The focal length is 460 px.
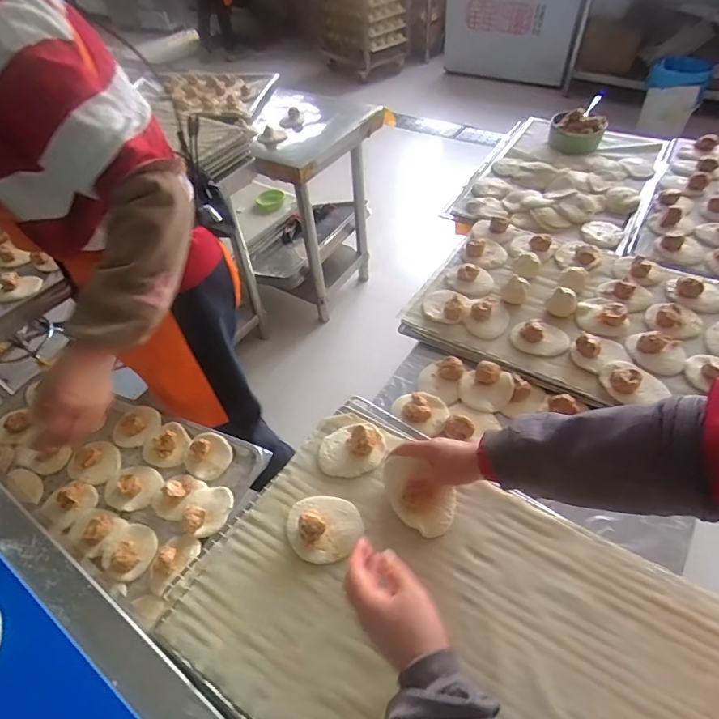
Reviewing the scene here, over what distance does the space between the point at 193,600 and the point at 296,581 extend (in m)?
0.13

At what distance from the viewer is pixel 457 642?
20.89 inches

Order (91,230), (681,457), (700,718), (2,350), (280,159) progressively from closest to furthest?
(681,457)
(700,718)
(91,230)
(280,159)
(2,350)

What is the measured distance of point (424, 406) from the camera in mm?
765

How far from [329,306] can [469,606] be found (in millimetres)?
1606

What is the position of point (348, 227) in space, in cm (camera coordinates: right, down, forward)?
(-4.8, -58.0, 204.5)

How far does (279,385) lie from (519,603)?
1.46 m

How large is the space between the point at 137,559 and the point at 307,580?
35.3 cm

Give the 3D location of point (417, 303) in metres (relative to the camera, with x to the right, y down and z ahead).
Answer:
(0.116, -0.113, 0.934)

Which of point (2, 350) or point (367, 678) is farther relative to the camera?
point (2, 350)

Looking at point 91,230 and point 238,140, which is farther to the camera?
point 238,140

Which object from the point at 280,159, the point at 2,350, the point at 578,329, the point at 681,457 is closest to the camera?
the point at 681,457

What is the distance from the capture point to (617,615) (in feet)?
1.77

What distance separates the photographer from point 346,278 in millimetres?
2128

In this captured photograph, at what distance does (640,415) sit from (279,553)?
1.499ft

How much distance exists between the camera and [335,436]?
2.374 feet

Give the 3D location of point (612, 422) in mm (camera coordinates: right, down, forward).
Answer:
(255, 63, 467)

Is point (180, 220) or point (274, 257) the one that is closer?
point (180, 220)

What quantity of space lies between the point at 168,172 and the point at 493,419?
1.996 feet

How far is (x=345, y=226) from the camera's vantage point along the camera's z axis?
2.03 m

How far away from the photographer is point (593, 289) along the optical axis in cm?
92.0

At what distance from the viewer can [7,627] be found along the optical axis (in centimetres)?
56.3

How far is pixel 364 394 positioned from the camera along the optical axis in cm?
205.9
